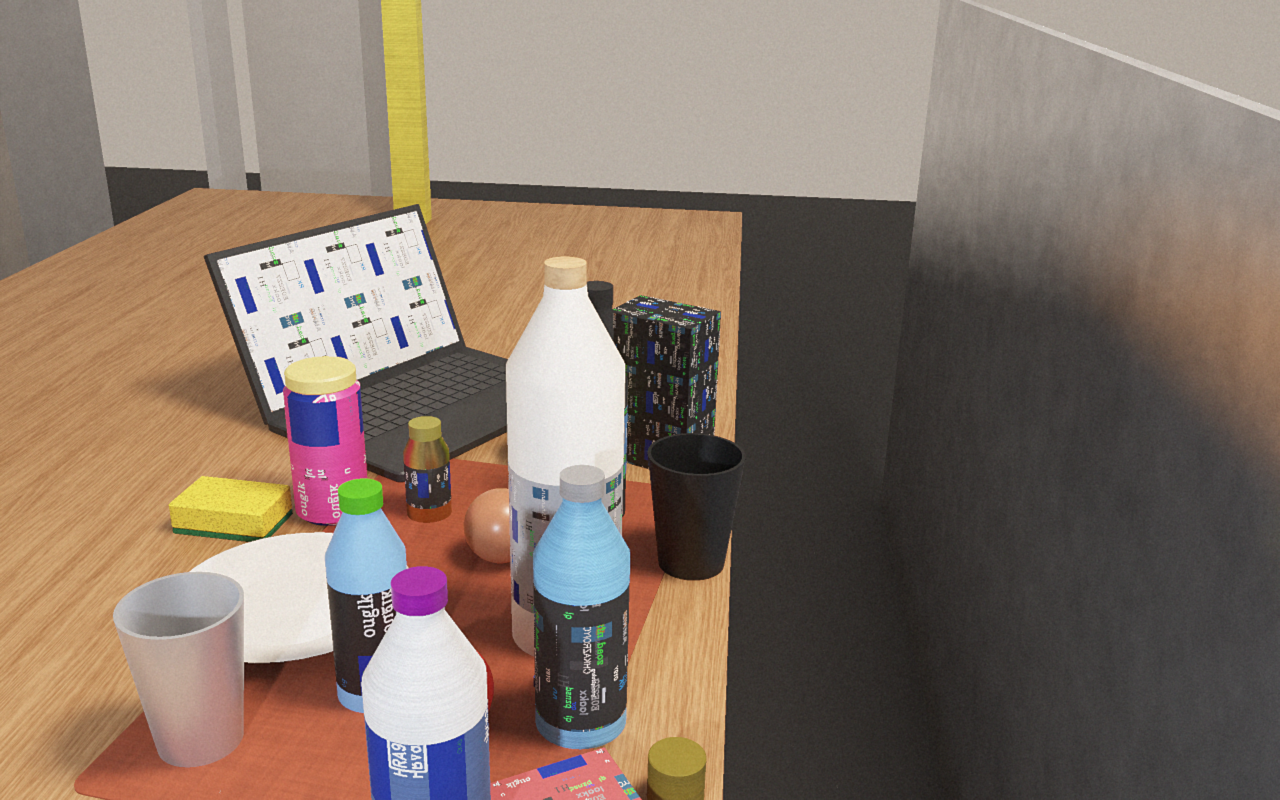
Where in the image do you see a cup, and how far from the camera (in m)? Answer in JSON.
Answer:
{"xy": [694, 501], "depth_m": 0.966}

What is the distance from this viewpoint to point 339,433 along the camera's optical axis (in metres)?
1.045

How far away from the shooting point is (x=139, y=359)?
57.91 inches

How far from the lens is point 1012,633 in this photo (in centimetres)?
135.7

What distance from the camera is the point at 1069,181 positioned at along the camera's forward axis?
122.9 cm

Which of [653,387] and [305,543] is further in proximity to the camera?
[653,387]

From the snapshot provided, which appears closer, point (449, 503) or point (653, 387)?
point (449, 503)

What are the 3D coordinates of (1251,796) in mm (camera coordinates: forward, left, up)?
(744, -399, -259)

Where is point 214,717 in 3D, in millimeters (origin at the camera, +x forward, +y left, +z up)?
(763, 285, -213)

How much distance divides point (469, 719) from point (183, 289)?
1316 mm

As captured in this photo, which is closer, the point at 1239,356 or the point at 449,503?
the point at 1239,356

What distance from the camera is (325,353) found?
4.388 ft

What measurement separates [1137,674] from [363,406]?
2.780ft

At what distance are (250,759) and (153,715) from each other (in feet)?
0.236

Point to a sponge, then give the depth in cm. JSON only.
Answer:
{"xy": [231, 509], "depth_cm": 104.4}

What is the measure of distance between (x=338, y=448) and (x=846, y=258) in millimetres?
3539

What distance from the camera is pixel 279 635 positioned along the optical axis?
91.0cm

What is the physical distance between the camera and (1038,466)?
128.6cm

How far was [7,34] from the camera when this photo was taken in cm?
227.2
